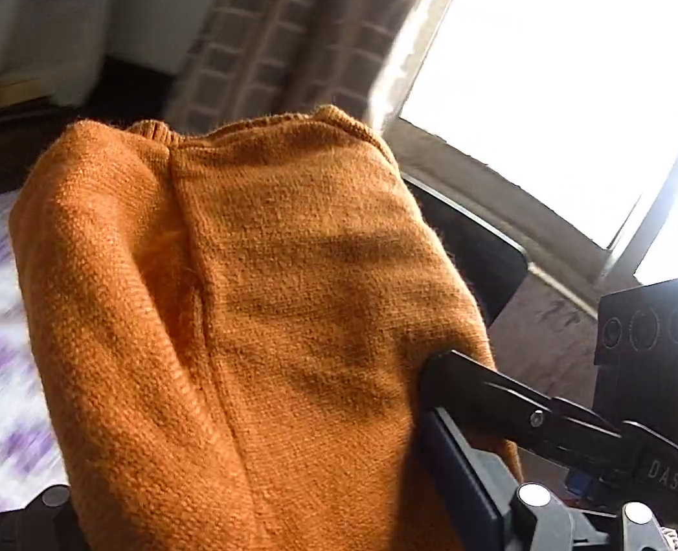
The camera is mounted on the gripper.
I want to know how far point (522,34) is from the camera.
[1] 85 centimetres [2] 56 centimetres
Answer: 2
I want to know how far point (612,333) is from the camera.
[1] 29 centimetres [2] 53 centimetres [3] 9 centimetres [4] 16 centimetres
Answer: 4
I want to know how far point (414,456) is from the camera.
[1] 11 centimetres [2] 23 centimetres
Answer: 1
